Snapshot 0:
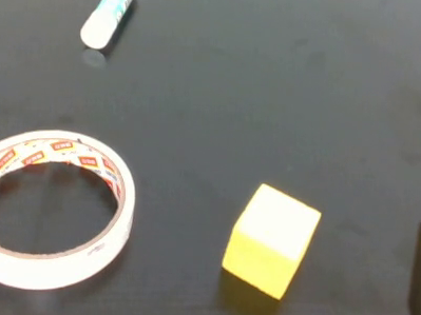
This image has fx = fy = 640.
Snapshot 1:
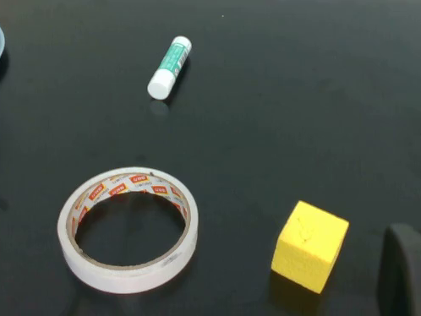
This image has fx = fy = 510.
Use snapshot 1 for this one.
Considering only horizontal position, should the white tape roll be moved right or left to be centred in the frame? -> right
